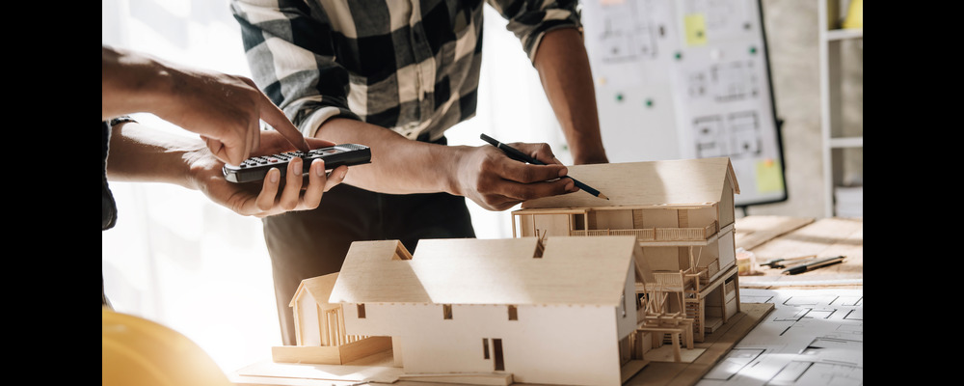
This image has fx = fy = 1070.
[request] Looking at this photo, what's the depth of the dark trousers near column 351, row 225?
a. 7.81 meters
b. 1.82 meters
c. 3.77 meters
[reply] b
[request] how far the black calculator near column 281, row 161 from the model house roof near column 489, row 271
a. 0.53 meters
b. 0.28 meters
[reply] b
[request] Would you say the model house roof near column 489, row 271 sits under 0.76 meters away from the camera?
a. Yes
b. No
[reply] b
[request] What's the camera's distance to the black calculator near column 281, row 161?
a. 1.23 meters
b. 2.30 meters
c. 4.29 meters
[reply] a
[request] So how far away from us is the point at column 166, row 209 in this picture?
a. 1.08 meters
b. 5.22 meters
c. 2.38 meters
d. 11.49 meters
[reply] c
[request] Judging by depth only, is the point at column 386, row 286 nearer to the viewer than the black pencil near column 536, row 162?
a. Yes
b. No
[reply] a
[request] What's the camera depth reading for the small wooden model house near column 658, row 227?
a. 1.33 meters
b. 0.61 meters
c. 2.92 meters
[reply] a
